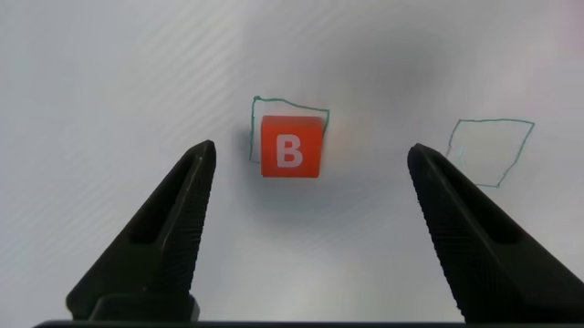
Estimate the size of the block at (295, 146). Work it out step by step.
Real size ≈ 3.0 cm
Edges: (261, 146), (322, 147)
Size in the image = √((322 - 261)² + (147 - 146)²) = 61 px
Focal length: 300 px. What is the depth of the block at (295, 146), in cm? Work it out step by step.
Depth = focal length × real size / size in the image = 300 × 3.0 / 61 = 14.8 cm
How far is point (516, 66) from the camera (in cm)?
14.6
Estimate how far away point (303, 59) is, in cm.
14.3
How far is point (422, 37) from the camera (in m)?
0.140
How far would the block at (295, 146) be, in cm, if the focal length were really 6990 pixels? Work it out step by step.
Depth = focal length × real size / size in the image = 6990 × 3.0 / 61 = 343.8 cm
